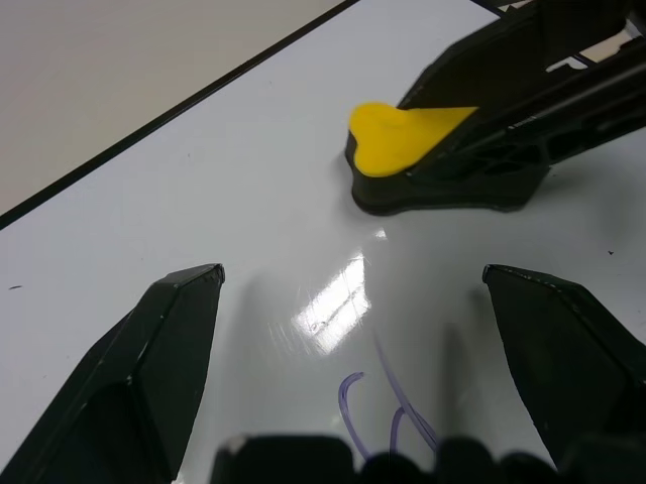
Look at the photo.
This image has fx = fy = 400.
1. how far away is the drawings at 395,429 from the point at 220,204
About 9.2 centimetres, straight-line.
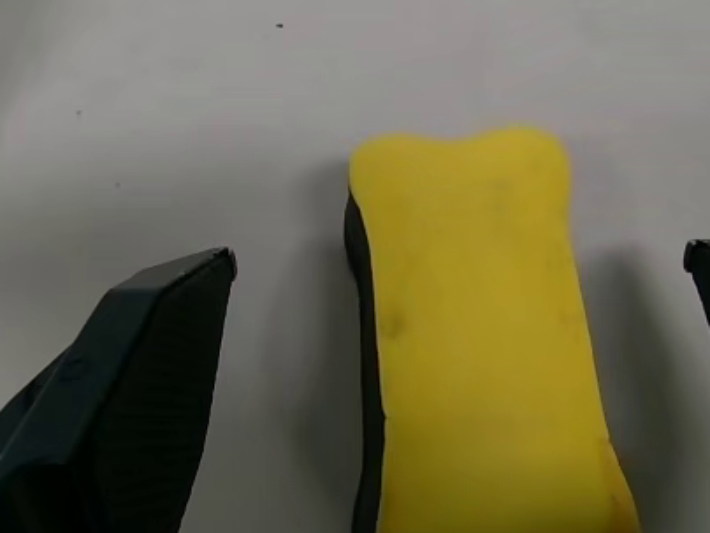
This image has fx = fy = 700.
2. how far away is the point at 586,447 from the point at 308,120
About 8.6 centimetres, straight-line.
